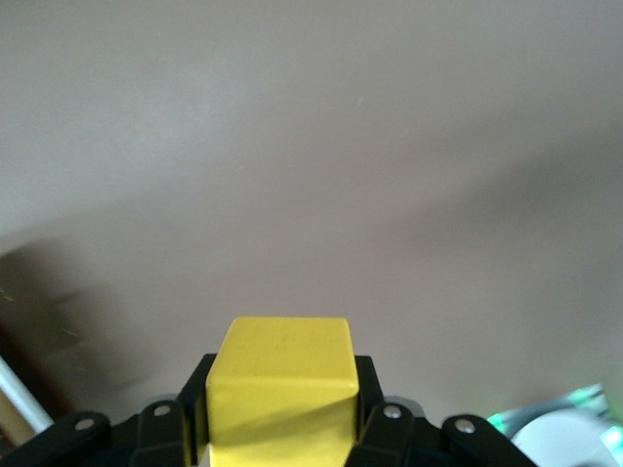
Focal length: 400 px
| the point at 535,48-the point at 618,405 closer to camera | the point at 535,48 |
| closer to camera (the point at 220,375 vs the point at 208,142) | the point at 220,375 |
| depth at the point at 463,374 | 58.6 cm |
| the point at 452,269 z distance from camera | 53.7 cm |
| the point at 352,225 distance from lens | 52.7 cm |
